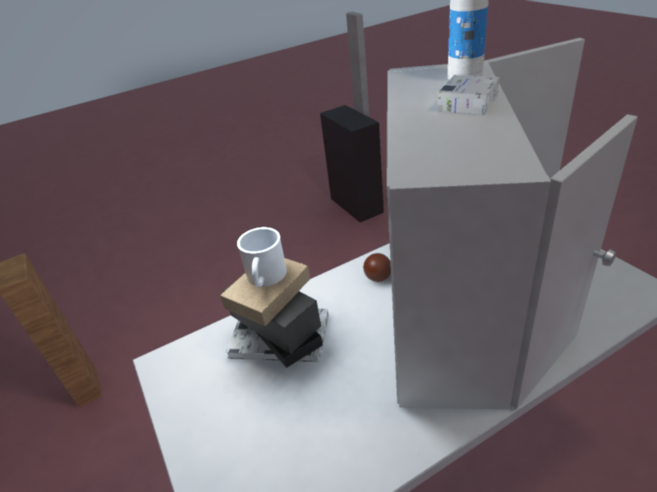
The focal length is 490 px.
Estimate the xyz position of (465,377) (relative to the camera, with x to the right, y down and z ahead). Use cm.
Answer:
(22.0, 21.2, 78.6)

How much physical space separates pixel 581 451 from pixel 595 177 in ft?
3.633

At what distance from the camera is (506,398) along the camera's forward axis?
31.85 inches

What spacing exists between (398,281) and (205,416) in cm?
46.0

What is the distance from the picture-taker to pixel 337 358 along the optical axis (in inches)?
37.59

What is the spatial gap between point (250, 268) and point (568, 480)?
3.673 ft

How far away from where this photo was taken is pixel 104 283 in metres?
2.323

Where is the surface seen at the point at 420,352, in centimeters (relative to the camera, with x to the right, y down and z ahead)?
(14.3, 16.6, 76.0)

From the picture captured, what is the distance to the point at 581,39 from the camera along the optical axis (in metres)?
0.962

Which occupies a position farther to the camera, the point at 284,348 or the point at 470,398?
the point at 284,348

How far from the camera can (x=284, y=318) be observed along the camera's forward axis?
2.921ft

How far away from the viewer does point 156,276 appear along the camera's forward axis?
231.8 centimetres

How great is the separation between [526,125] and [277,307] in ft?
2.118

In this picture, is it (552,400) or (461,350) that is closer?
(461,350)

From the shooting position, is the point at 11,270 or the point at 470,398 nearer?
the point at 470,398

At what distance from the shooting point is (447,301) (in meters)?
0.690

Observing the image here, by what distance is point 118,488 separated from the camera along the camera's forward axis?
1490 millimetres

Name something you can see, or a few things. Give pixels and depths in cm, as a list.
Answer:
- ball (377, 267): 107.9 cm
- box (265, 297): 88.9 cm
- mug (264, 260): 87.8 cm
